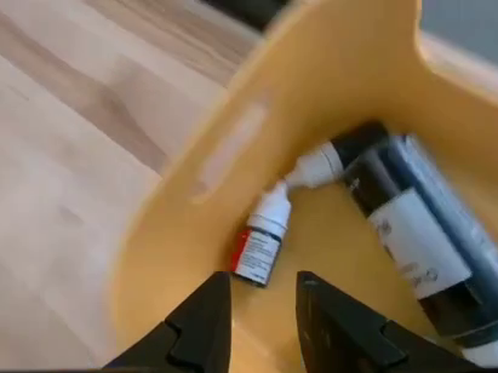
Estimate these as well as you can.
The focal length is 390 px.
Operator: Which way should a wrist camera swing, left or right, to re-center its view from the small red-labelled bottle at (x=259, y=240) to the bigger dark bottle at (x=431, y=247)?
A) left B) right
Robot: B) right
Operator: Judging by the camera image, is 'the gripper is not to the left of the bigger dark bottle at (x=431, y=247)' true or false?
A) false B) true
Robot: A) false
